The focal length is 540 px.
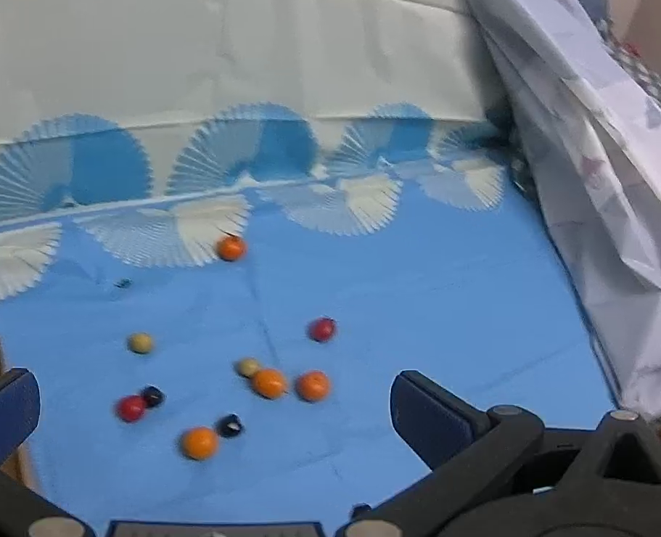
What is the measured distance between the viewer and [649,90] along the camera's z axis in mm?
1085

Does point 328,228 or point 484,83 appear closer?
point 328,228

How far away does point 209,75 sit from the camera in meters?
0.729

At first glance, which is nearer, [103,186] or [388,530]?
[388,530]

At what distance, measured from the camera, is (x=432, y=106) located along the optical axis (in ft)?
3.325

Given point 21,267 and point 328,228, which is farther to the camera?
point 328,228

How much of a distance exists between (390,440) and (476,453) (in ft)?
2.002

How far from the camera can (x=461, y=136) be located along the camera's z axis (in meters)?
1.108

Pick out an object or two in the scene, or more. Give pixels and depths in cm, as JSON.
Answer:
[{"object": "blue patterned sheet", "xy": [414, 282], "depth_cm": 86.0}]

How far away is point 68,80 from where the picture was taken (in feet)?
2.004

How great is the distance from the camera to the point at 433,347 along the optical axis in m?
0.784

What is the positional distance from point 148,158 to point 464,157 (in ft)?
2.203

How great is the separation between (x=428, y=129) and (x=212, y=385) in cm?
67.5

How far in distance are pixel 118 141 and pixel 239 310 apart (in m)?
0.295

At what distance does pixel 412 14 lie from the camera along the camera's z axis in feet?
2.838

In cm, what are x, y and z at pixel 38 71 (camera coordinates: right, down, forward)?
(-36.0, -25.2, 57.8)

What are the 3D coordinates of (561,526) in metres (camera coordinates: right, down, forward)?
(0.033, 0.035, 0.063)

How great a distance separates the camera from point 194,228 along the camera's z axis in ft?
2.579
